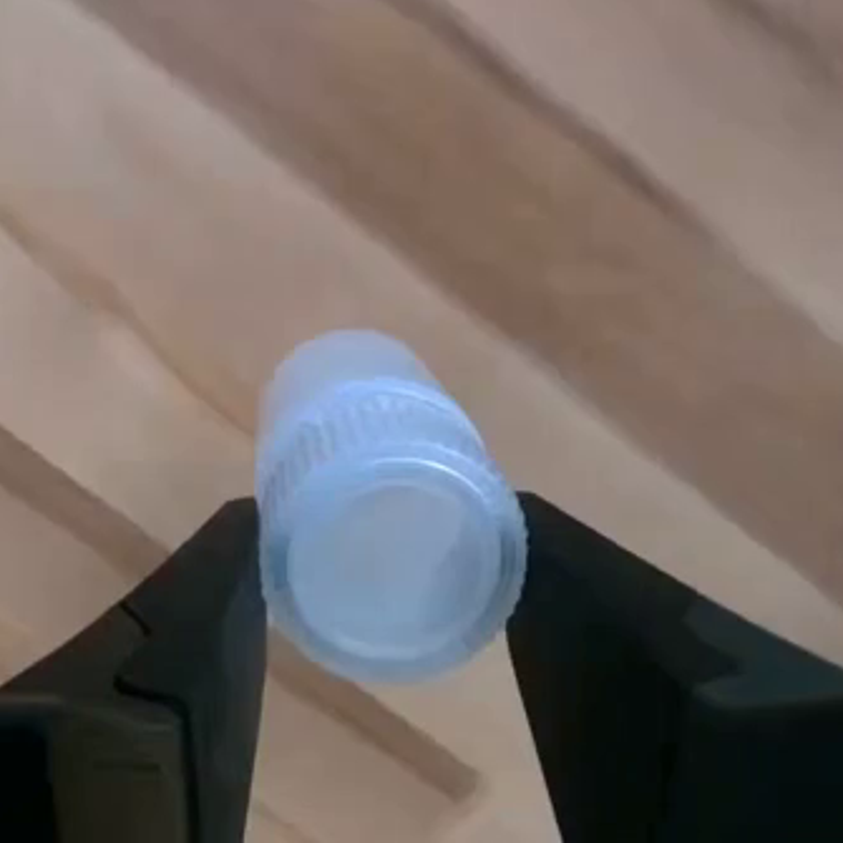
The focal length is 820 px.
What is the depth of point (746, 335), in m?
0.175
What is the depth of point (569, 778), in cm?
8.0
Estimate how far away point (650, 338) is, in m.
0.176
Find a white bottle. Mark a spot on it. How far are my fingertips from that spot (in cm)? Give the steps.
Where the fingertips would meet: pixel (389, 527), depth ~ 10.9 cm
White bottle: pixel (391, 519), depth ~ 8.7 cm
Forward = object depth - fingertip depth = 8.7 - 10.9 = -2.2 cm
Right of the fingertips ~ -0.2 cm
Down from the fingertips ~ -0.5 cm
Total distance = sqrt(forward**2 + right**2 + down**2) = sqrt((-2.2)**2 + (-0.2)**2 + (-0.5)**2) = 2.3 cm
